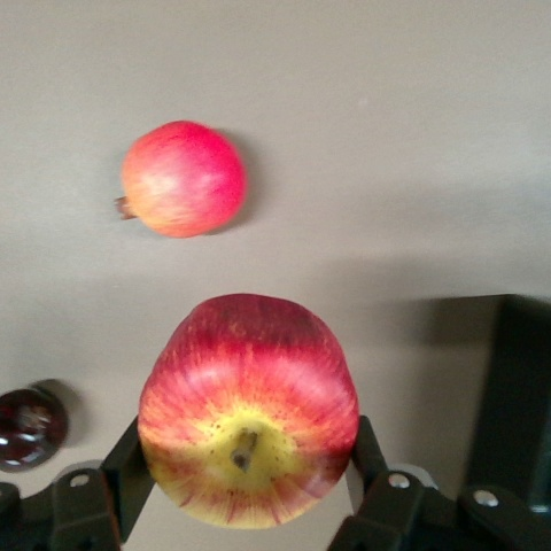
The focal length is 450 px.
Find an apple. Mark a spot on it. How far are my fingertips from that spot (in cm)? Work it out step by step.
Where the fingertips would meet: pixel (251, 448), depth: about 16.4 cm
Apple: pixel (248, 413), depth: about 12.7 cm
Ahead = object depth - fingertip depth = 12.7 - 16.4 = -3.7 cm
Right of the fingertips: about 0.2 cm
Down from the fingertips: about -2.4 cm
Straight-line distance = sqrt(ahead^2 + right^2 + down^2) = sqrt((-3.7)^2 + 0.2^2 + (-2.4)^2) = 4.4 cm
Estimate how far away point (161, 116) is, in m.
0.326
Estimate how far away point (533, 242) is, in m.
0.331
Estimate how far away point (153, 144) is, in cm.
26.4
